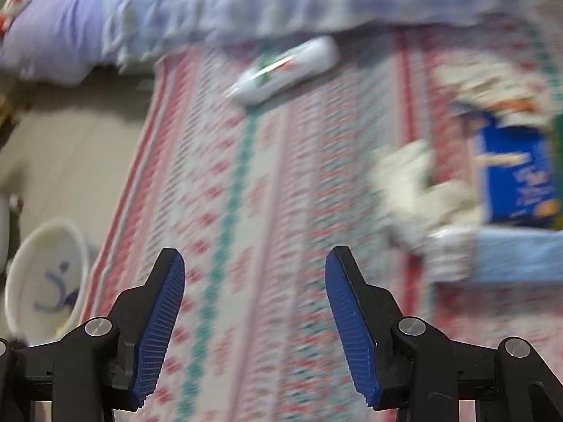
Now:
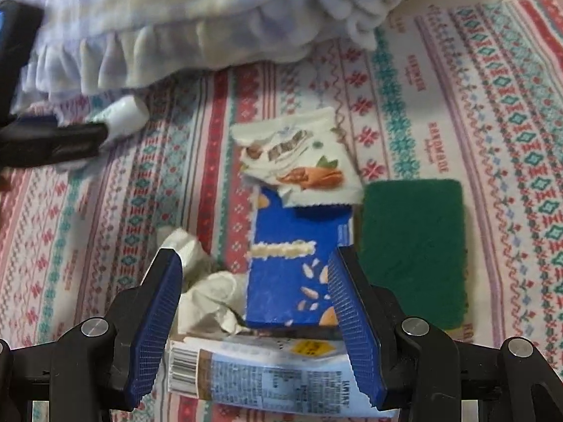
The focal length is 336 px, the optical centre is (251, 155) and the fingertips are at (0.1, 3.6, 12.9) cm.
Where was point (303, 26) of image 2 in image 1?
out of view
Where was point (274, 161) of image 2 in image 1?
[477, 96]
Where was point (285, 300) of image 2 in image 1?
[513, 196]
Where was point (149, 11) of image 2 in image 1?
out of view
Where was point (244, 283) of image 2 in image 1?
[476, 185]
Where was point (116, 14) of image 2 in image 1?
out of view
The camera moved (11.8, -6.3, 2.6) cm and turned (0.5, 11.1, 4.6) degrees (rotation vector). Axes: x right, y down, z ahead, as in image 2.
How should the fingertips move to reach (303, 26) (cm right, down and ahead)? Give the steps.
In image 1: out of view, so can't triangulate
Depth ≈ 24.1 cm
Right of the camera ≈ 3.9 cm
Down from the camera ≈ -9.8 cm
Offset = (right, down, depth) - fingertips = (3.9, -9.8, 24.1) - (0.1, 3.6, 12.9) = (3.8, -13.4, 11.2) cm
Between the fingers? no
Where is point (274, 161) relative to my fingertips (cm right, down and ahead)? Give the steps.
In image 1: (477, 96)
Lens distortion: too large to triangulate
Depth ≈ 22.4 cm
Right of the camera = (x - centre x) * depth / focal length = (274 - 251) * 22.4 / 336 = 1.5 cm
Down from the camera = (y - centre y) * depth / focal length = (161 - 155) * 22.4 / 336 = 0.4 cm
Offset = (right, down, depth) - fingertips = (1.5, 0.4, 22.4) - (0.1, 3.6, 12.9) = (1.4, -3.2, 9.5) cm
Between the fingers? no
